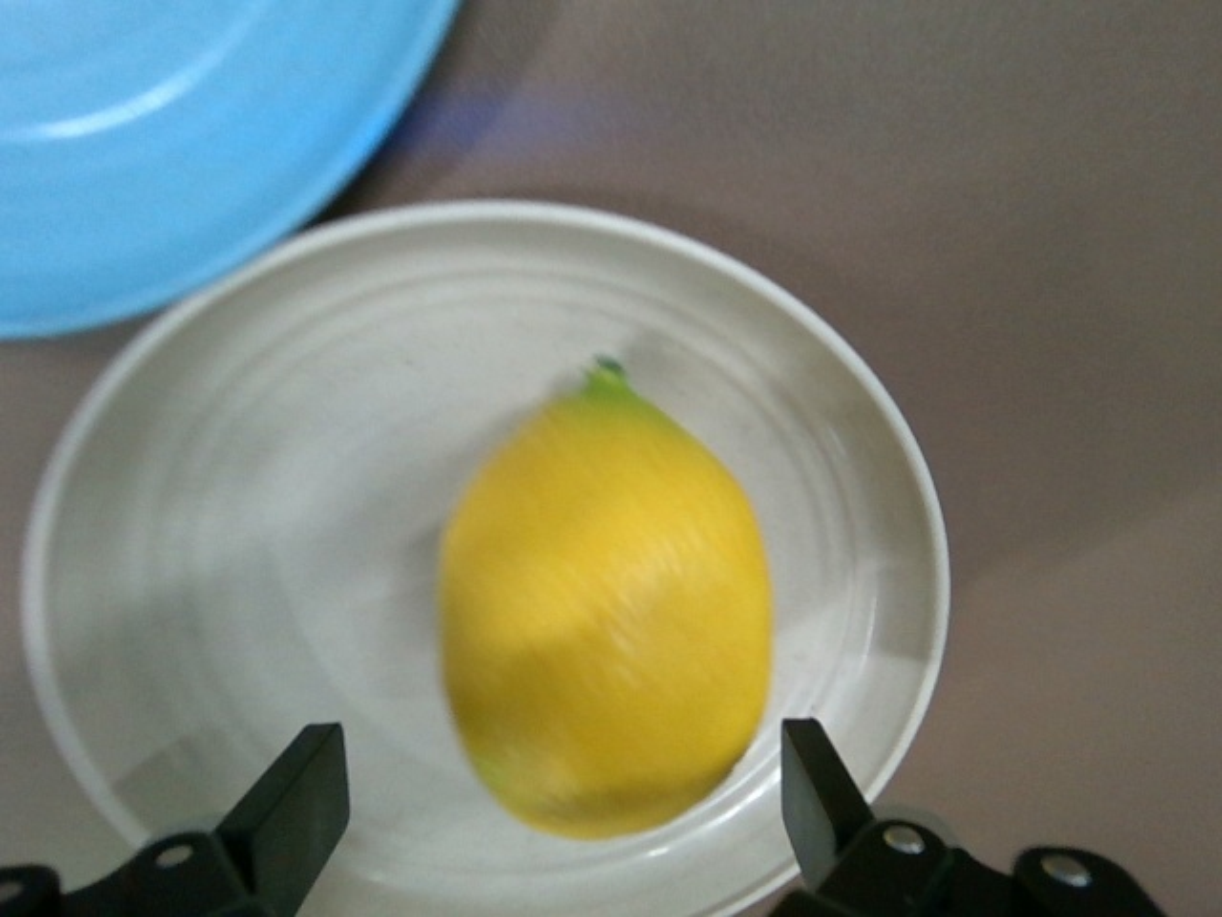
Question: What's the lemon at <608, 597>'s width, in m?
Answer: 0.082 m

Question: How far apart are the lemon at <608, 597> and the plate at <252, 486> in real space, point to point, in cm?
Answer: 9.6 cm

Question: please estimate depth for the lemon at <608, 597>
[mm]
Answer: 140 mm

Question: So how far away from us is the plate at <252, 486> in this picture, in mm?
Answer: 178 mm

